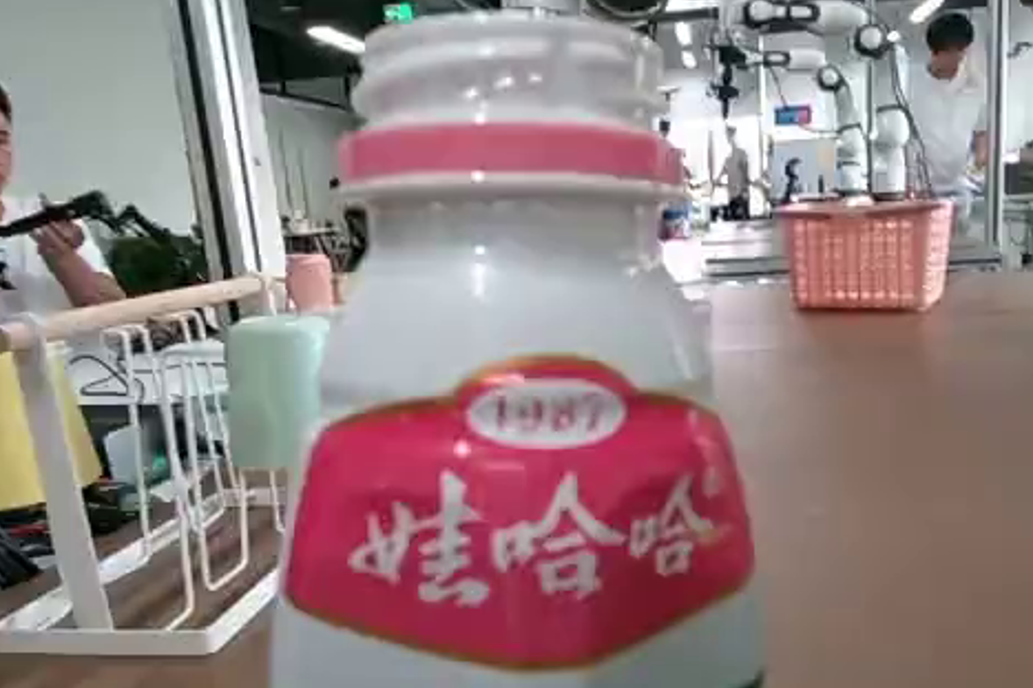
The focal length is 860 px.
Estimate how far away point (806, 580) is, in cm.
48.2
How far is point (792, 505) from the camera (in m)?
0.597
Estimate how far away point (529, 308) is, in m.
0.087
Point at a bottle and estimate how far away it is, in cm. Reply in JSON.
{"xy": [514, 684], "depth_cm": 8.2}
